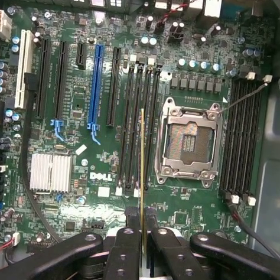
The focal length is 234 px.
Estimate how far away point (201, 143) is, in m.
0.279
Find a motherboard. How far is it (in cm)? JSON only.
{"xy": [83, 201], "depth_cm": 27.8}
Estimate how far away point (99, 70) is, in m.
0.268
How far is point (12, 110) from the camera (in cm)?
26.3
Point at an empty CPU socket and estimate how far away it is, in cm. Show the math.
Position in the image: (188, 142)
Endpoints: (185, 178), (191, 108)
Size in pixels = sqrt((191 - 185)^2 + (178 - 108)^2) = 70 px
Real size ≈ 8.4 cm
Distance from the camera = focal length * real size / size in pixels = 234 * 8.4 / 70 = 28.1 cm
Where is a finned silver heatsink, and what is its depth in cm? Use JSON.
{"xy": [50, 172], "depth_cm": 26.9}
